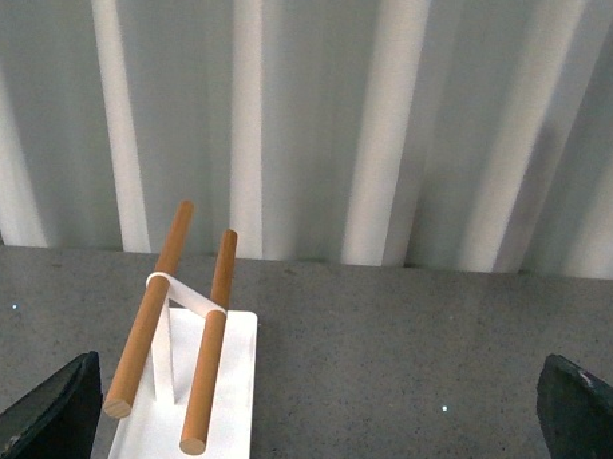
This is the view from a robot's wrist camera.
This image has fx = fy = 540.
Q: Which of the spot at column 466, row 127 and the desktop at pixel column 400, row 390 is at the front, depth-wise?
A: the desktop at pixel column 400, row 390
Q: At what distance from the camera does the spot at column 15, row 202 appear (centimeters)? A rough figure will do.
A: 63 centimeters
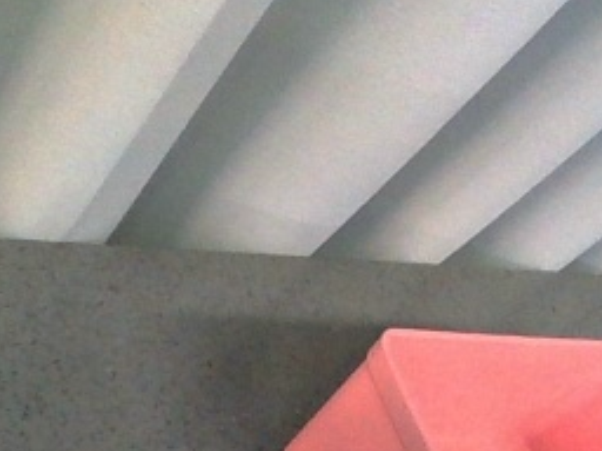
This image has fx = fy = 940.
Q: Which of the spot at column 598, row 205 and the spot at column 379, row 116 is at the front, depth-wise?
A: the spot at column 379, row 116
Q: At what distance from the camera does the spot at column 179, row 285 appear (centimeters)? A rough figure will do.
A: 57 centimeters
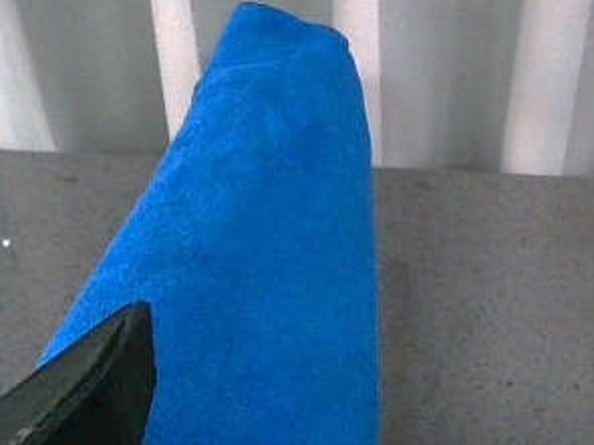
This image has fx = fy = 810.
Q: Which of the spot at column 421, row 176 and the towel at pixel column 252, row 278 is at the front, depth-wise?
A: the towel at pixel column 252, row 278
Q: At what distance from the camera does the spot at column 476, row 288 appear (centimeters)? A rough figure will do.
A: 55 centimeters
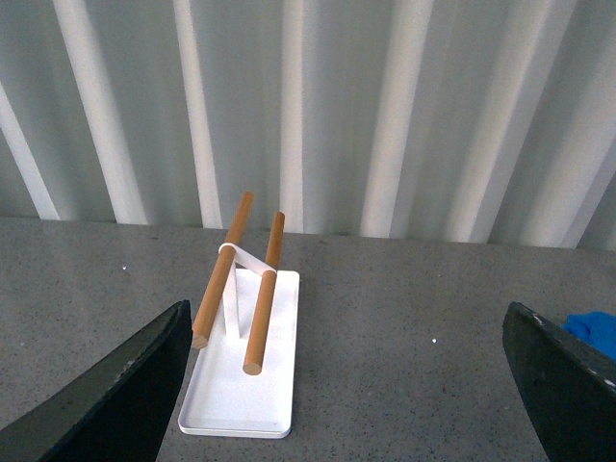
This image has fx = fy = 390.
Q: Which of the spot at column 13, row 120 and the rack at pixel column 242, row 395 is at the front, depth-wise?
A: the rack at pixel column 242, row 395
Q: At what distance from the camera does the towel at pixel column 596, row 332 appear (centimeters)? A rough figure will do.
A: 48 centimeters
